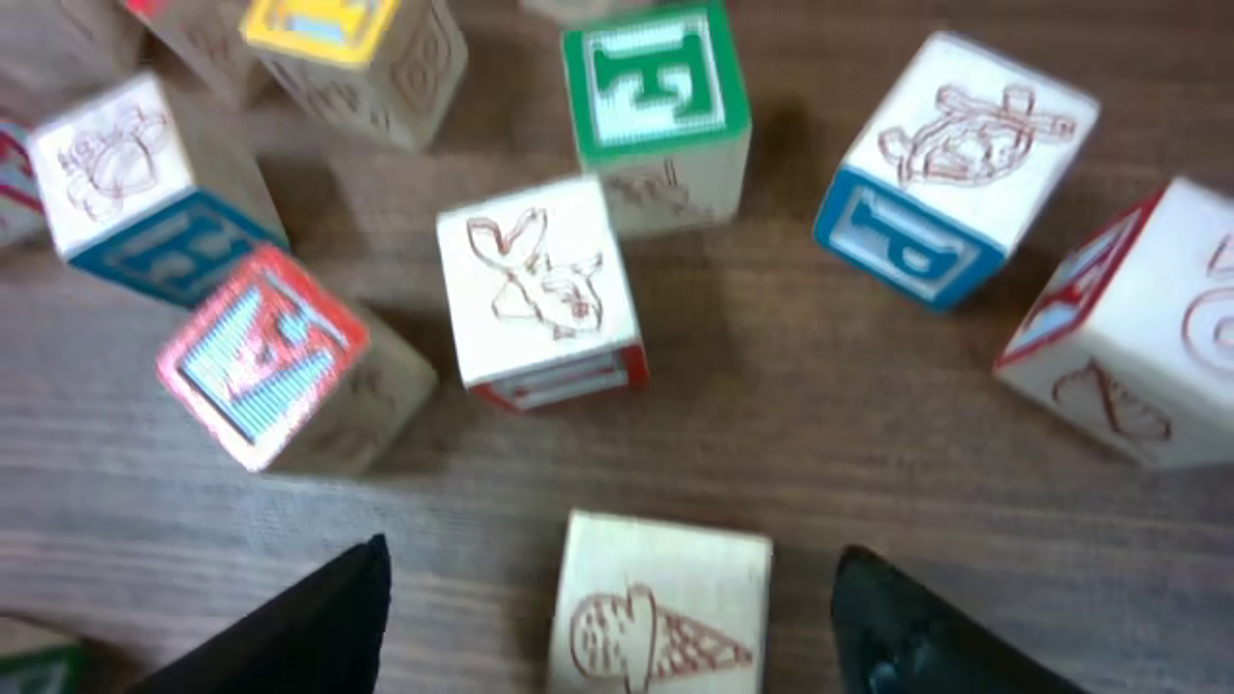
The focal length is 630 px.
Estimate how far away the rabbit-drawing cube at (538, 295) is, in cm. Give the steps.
True span ≈ 3.0 cm
Edge pixels: (451, 317), (625, 275)
Span in the image = sqrt((625 - 451)^2 + (317 - 275)^2) = 179 px
Distance = focal length * true span / span in the image = 630 * 3.0 / 179 = 10.6 cm
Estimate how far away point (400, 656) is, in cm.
11.8
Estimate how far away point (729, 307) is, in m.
0.130
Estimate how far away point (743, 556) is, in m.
0.088
